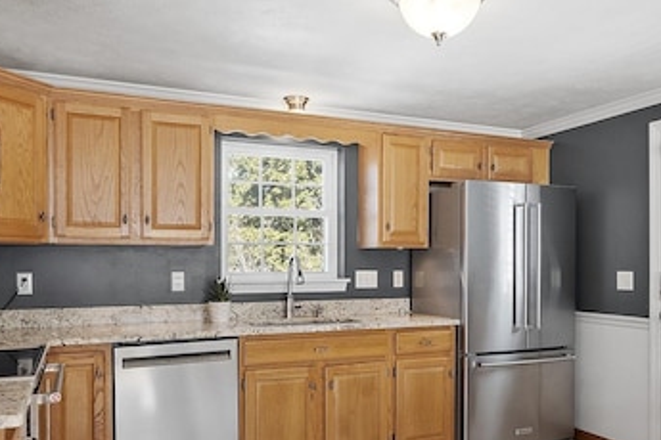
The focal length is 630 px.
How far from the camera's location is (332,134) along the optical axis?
398 centimetres

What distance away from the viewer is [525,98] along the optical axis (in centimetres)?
396

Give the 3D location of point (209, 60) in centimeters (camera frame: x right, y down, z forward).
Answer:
(-60, -79, 334)

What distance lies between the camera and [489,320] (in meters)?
3.87

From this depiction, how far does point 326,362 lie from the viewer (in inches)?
139

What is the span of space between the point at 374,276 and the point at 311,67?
1.54 m

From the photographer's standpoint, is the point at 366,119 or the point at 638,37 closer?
the point at 638,37

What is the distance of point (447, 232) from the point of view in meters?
4.03

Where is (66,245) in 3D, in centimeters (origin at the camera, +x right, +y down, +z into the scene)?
(-145, 15, 361)

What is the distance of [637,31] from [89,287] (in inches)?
122

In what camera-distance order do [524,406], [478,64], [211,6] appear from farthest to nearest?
[524,406]
[478,64]
[211,6]

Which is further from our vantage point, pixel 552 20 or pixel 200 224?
pixel 200 224

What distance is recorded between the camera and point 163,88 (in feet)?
12.6

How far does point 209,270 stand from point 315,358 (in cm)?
88

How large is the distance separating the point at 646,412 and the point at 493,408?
36.4 inches

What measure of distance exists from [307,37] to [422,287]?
1.95 metres

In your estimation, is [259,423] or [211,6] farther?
[259,423]

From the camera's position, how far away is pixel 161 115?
3.58m

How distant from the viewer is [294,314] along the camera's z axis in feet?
13.2

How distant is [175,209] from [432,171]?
1.67 m

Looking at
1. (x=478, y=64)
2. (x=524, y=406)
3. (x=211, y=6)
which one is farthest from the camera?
(x=524, y=406)

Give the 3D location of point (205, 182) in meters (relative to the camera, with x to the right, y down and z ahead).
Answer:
(-0.69, -0.20, 3.65)

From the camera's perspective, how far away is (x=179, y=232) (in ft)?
11.7
